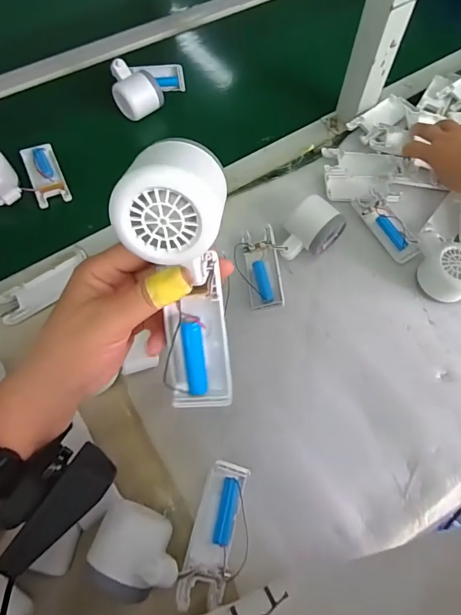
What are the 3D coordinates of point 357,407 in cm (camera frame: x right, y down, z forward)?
(13.3, 9.6, 45.3)

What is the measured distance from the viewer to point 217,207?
0.746 feet

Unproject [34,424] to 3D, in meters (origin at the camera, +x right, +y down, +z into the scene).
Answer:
(-0.113, 0.063, 0.266)

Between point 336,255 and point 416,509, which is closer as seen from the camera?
point 416,509

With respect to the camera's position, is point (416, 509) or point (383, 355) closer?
point (416, 509)

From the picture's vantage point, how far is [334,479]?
0.431 meters

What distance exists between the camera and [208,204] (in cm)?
21.8

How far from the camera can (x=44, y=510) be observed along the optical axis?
27.0 cm

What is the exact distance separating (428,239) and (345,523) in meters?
0.306

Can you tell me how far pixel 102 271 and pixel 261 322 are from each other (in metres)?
0.235

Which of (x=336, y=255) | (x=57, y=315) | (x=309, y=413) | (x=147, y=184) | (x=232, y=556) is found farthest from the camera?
(x=336, y=255)

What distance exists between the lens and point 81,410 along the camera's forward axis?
1.454ft

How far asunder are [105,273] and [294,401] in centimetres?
26.0

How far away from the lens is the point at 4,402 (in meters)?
0.263

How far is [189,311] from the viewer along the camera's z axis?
0.284m

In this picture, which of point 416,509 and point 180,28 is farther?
point 180,28

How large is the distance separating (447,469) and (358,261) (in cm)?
23.0

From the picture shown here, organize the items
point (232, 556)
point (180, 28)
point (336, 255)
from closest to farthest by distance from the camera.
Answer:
point (232, 556) < point (336, 255) < point (180, 28)

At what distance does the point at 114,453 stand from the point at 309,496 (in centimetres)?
18.7

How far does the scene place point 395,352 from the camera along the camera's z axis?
47.5cm

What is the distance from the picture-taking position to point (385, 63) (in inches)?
18.73

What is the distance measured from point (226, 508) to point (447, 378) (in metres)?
0.260

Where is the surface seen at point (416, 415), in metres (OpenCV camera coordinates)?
(0.194, 0.104, 0.451)
